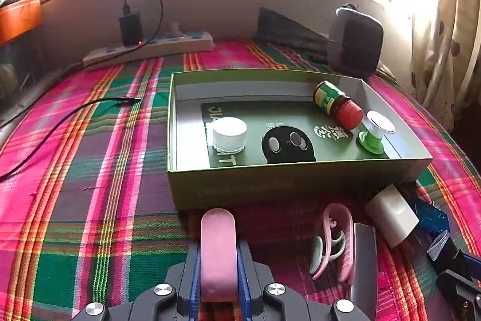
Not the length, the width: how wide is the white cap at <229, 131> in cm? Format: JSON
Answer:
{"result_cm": 2.5}
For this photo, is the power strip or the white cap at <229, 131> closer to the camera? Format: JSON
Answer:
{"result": "white cap"}
